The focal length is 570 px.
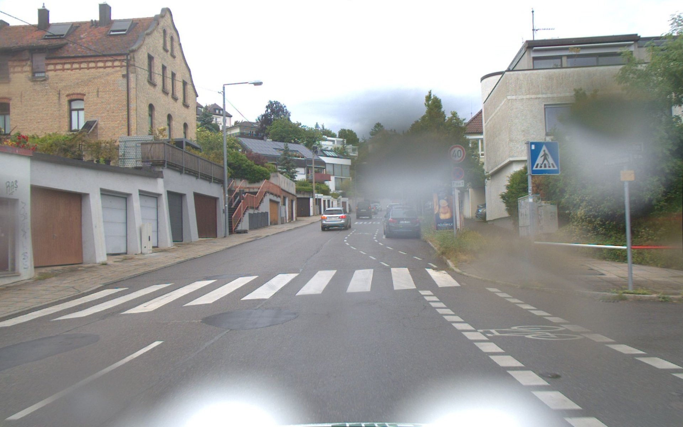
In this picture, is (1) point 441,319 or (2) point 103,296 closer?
(1) point 441,319

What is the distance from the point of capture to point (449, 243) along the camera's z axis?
1799 centimetres

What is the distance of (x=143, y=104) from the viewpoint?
3505 centimetres

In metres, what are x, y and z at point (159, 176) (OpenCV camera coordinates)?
(-8.07, -1.37, 24.74)

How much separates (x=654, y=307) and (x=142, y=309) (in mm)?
9350

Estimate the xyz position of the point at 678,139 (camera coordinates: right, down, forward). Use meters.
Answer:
(9.56, -1.94, 16.58)

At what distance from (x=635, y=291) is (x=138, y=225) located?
17711 mm

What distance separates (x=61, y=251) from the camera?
17.6 metres

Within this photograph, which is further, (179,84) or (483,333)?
(179,84)

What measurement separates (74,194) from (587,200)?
1671cm

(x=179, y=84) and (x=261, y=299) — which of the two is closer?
(x=261, y=299)

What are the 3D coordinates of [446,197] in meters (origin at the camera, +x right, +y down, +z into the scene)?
(4.57, -0.54, 26.38)

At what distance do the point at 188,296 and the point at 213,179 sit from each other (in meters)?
21.1

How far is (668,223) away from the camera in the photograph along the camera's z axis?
656 inches

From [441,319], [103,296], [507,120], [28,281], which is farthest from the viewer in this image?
[507,120]

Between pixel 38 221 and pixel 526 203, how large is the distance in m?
18.2

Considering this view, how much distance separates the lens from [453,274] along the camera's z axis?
14.8 meters

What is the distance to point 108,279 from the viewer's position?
51.3 ft

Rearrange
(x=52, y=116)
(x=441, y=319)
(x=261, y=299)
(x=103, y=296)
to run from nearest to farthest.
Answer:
1. (x=441, y=319)
2. (x=261, y=299)
3. (x=103, y=296)
4. (x=52, y=116)

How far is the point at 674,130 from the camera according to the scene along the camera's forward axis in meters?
16.2

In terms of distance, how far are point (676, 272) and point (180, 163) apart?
69.7 ft

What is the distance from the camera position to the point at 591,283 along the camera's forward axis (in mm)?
12779

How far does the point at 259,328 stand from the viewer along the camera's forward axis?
8.47 m
